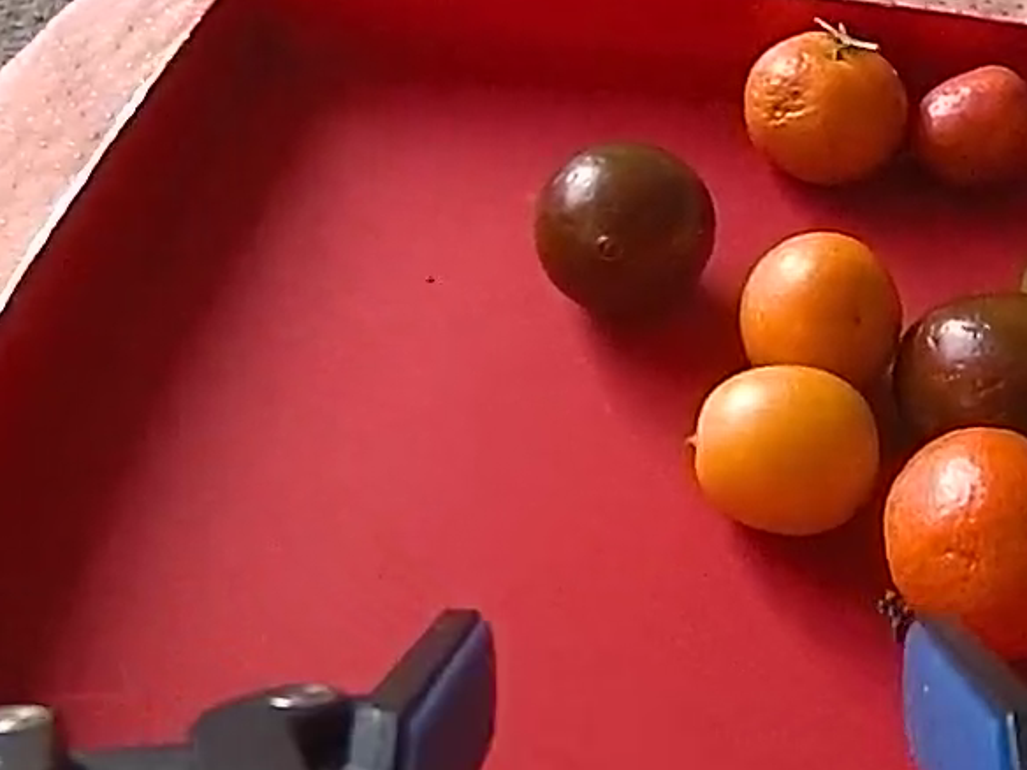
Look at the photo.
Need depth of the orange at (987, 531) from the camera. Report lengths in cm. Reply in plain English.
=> The orange at (987, 531) sits 20.3 centimeters from the camera.
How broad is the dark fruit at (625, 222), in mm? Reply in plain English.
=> To fit around the dark fruit at (625, 222), the fingers should spread 36 millimeters.
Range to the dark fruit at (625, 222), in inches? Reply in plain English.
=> Along the camera's viewing axis, the dark fruit at (625, 222) is 10.1 inches out.
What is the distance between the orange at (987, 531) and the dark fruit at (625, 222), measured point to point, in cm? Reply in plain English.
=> As the crow flies, the orange at (987, 531) to the dark fruit at (625, 222) is 9.7 centimeters.
